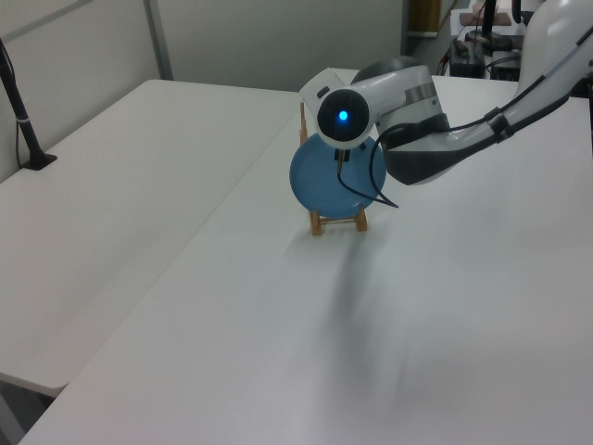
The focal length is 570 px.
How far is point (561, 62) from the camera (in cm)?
72.2
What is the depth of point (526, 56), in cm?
75.0
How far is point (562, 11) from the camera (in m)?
0.712
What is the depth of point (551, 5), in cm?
72.7
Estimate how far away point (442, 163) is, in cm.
78.5
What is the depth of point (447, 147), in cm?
78.4
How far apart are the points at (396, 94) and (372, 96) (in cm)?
3.6
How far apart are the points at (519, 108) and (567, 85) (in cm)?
6.4
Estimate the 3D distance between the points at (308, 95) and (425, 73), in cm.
20.1
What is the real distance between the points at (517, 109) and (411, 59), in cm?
15.9
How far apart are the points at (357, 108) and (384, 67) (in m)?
0.086
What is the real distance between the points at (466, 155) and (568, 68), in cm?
16.5
